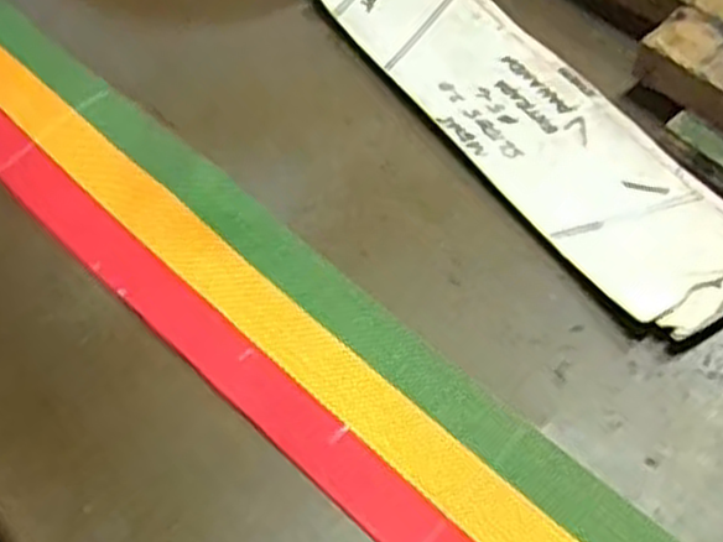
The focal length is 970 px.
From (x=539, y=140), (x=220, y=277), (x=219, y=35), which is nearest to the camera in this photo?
(x=220, y=277)

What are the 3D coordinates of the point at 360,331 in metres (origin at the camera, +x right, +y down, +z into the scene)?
(0.000, 0.027, 0.440)

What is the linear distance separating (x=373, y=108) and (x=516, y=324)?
142mm

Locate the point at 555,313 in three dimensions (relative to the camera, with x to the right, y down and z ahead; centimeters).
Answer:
(8.6, 1.9, 43.9)

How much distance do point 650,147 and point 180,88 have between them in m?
0.248

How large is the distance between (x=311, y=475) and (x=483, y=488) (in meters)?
0.067

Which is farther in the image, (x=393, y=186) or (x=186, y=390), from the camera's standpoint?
(x=393, y=186)

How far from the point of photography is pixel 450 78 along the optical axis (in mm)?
510

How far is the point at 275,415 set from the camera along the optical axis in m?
0.408

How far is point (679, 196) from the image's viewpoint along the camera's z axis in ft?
1.538

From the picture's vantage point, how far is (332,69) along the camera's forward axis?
0.520m

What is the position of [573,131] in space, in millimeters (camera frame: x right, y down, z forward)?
(106, -70, 493)

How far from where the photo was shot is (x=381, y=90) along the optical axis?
511 millimetres

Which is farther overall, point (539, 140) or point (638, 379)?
point (539, 140)

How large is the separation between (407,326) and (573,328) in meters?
0.072

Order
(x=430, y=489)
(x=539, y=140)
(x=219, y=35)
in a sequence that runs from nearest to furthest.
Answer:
(x=430, y=489), (x=539, y=140), (x=219, y=35)

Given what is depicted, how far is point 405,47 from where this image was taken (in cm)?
52.6

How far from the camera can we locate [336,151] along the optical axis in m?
0.491

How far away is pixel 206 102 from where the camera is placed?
51.8 centimetres

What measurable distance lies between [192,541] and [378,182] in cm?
19.4

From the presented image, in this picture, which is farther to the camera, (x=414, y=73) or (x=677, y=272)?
(x=414, y=73)

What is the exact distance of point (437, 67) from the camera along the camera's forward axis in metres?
0.514

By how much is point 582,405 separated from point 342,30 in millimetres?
245
